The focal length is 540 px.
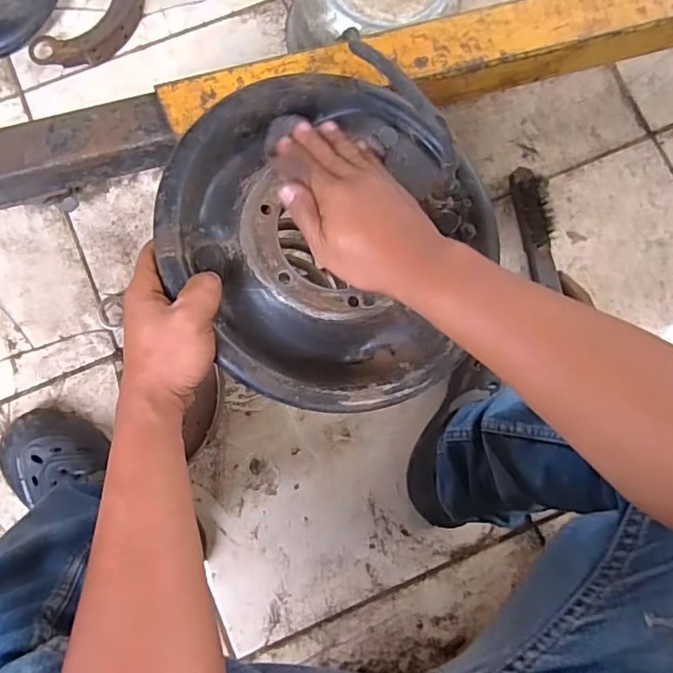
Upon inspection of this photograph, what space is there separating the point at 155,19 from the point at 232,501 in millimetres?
676

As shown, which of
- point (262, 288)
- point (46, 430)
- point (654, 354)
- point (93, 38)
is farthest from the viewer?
point (93, 38)

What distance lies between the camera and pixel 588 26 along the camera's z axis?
0.619 meters

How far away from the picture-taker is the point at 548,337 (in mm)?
309

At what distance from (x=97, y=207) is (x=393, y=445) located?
1.666 ft

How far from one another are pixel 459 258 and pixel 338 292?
102mm

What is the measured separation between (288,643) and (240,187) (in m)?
0.548

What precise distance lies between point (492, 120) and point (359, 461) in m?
0.509

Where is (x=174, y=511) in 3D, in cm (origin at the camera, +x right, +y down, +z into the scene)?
(-9.8, 10.4, 31.7)

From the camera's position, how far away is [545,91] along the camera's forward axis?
79.6cm

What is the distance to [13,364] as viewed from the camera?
0.658 metres

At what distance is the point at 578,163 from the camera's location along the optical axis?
790 millimetres

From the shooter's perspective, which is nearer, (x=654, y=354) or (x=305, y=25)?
(x=654, y=354)

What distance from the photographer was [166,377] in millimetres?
340

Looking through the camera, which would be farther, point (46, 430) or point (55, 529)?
point (46, 430)

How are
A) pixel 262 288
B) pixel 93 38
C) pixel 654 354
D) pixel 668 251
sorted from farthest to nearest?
pixel 668 251 → pixel 93 38 → pixel 262 288 → pixel 654 354

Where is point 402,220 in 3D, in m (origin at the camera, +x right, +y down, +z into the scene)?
(0.042, -0.078, 0.361)

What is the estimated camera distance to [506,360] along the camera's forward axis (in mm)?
327

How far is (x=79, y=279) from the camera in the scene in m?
0.681

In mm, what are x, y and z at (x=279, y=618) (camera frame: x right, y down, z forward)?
(-73, 341, 668)

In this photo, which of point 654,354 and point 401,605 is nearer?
point 654,354

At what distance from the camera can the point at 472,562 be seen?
70.7 centimetres

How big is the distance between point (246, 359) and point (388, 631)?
18.73 inches
